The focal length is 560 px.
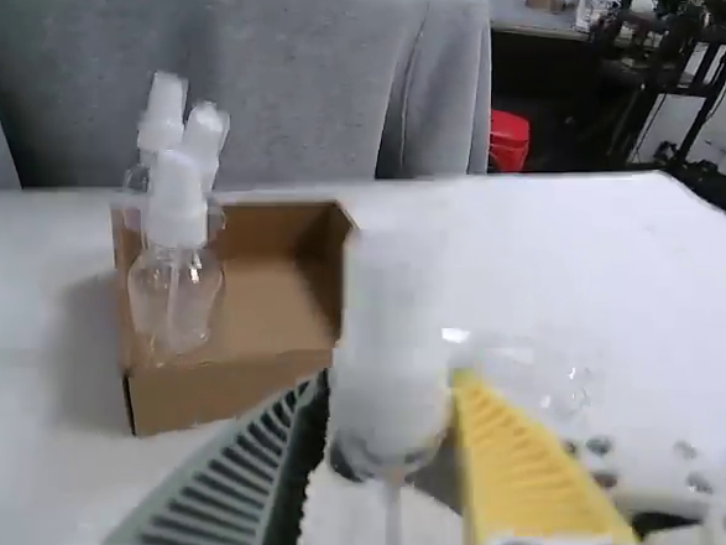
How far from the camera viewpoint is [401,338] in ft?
0.35

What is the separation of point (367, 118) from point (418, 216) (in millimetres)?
117

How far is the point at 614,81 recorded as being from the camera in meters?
2.02

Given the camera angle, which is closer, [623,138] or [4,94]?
[4,94]

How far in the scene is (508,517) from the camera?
3.23 inches

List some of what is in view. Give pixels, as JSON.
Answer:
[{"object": "thin dip tube", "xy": [388, 530]}]

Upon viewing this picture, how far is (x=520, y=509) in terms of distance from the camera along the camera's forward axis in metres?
0.08

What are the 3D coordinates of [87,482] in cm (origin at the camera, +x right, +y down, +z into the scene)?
(-12.7, 9.6, 26.1)

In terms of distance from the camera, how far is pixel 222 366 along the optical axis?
0.891 ft

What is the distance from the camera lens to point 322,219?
41.6 centimetres

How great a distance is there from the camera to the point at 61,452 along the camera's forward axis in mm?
272

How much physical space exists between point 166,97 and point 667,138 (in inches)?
97.52

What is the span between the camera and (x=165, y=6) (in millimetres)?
418

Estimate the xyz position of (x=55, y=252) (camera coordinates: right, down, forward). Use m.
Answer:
(-0.213, -0.014, 0.394)

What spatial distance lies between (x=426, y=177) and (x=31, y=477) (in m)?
0.42

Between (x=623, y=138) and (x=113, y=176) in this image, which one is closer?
(x=113, y=176)

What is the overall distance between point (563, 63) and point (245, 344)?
2150 millimetres

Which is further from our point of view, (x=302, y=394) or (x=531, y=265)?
(x=531, y=265)
